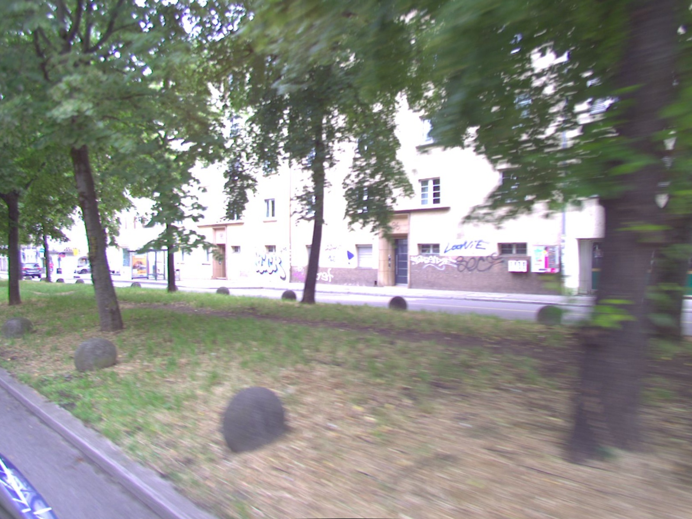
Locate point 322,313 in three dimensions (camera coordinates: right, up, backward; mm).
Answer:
(-459, -1049, -8614)

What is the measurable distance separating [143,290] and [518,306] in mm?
13810

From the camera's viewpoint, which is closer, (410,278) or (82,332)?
(82,332)

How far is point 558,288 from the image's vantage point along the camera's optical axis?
16.7 m

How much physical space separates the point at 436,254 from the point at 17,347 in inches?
656

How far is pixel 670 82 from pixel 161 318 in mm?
8637

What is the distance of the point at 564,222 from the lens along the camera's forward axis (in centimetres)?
1635

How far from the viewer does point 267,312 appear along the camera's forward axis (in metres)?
9.37

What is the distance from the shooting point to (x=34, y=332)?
26.9 feet

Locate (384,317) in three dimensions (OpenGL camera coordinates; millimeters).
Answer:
(730, -1064, -8181)

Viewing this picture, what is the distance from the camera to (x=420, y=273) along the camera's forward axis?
20.8 metres

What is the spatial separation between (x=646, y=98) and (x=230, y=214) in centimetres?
956

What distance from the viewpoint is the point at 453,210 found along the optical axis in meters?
19.6

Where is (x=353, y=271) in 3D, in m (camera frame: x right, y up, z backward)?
(0.43, -0.66, -23.61)

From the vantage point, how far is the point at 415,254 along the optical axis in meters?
21.0

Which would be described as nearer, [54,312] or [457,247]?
[54,312]

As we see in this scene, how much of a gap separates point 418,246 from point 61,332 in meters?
15.9

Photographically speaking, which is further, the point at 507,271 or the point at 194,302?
the point at 507,271

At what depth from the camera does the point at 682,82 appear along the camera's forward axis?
7.44 ft

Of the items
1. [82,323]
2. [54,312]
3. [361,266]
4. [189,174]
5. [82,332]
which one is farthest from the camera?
[361,266]

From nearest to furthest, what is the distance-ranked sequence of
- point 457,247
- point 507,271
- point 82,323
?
1. point 82,323
2. point 507,271
3. point 457,247

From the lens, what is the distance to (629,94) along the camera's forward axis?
7.91 ft

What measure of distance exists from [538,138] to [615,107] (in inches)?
28.5
